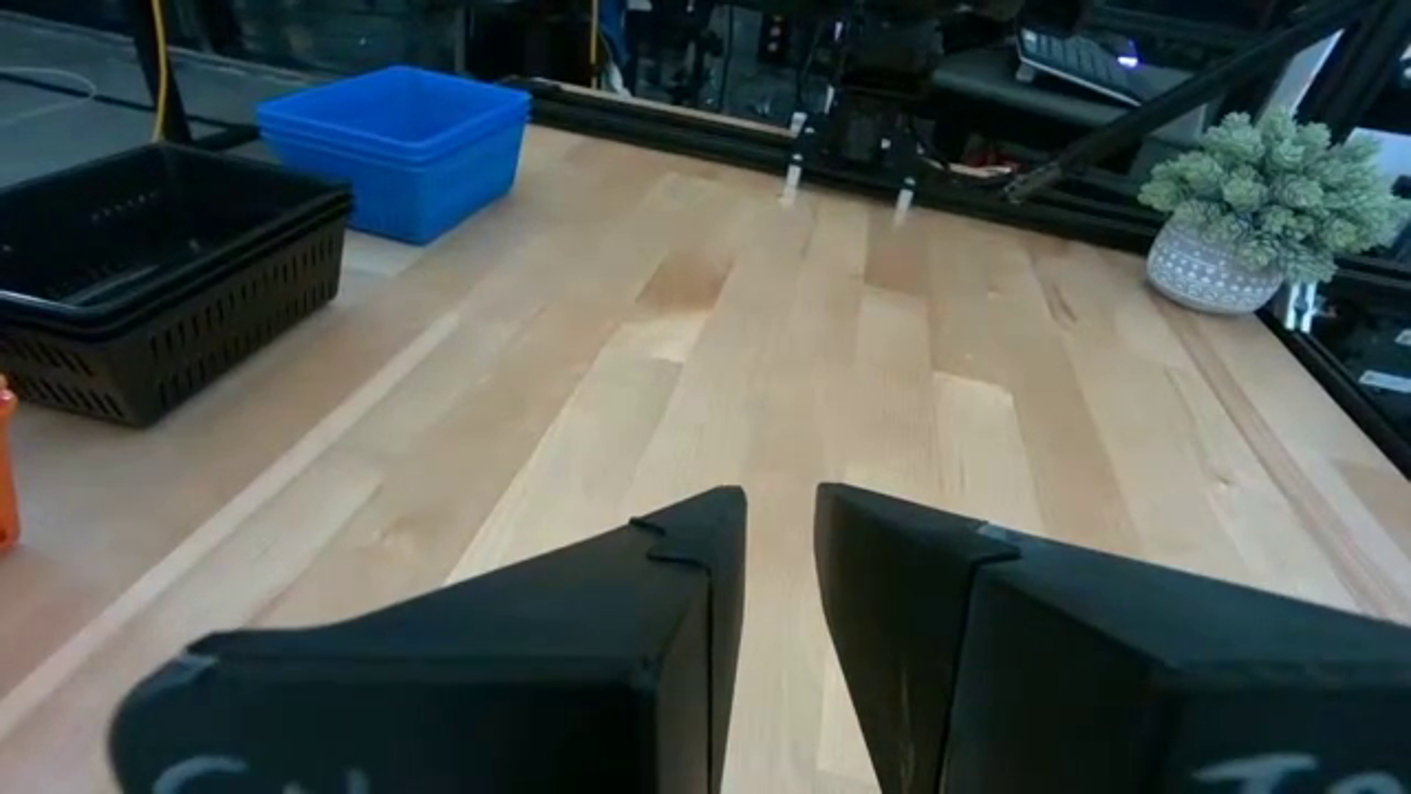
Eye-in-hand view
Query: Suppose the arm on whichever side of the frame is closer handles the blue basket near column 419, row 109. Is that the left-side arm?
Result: yes
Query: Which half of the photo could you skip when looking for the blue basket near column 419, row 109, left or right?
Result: right
